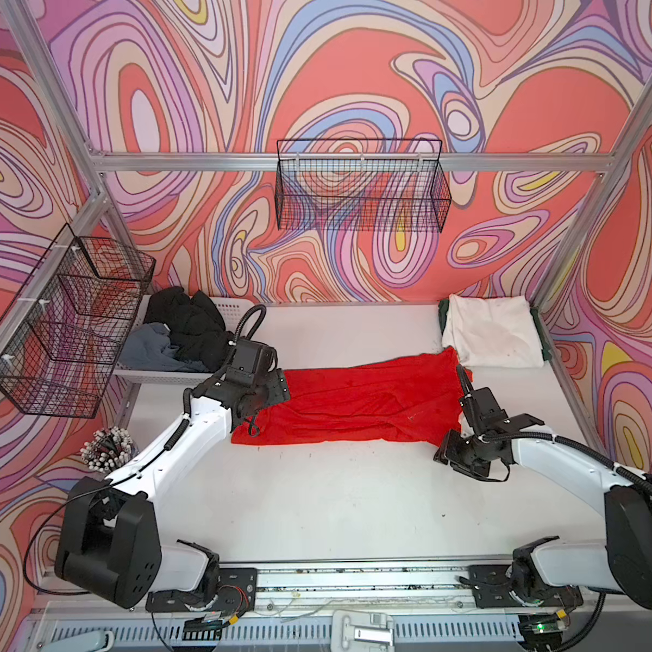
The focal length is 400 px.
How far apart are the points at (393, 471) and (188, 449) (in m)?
0.538
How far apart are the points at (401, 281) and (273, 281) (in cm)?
39.7
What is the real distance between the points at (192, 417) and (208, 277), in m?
0.750
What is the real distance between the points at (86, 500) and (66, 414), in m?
0.357
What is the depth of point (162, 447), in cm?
49.5
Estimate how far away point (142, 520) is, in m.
0.412
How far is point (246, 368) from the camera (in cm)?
66.1
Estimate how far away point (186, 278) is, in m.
1.207
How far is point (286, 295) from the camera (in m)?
1.262
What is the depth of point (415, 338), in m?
1.185
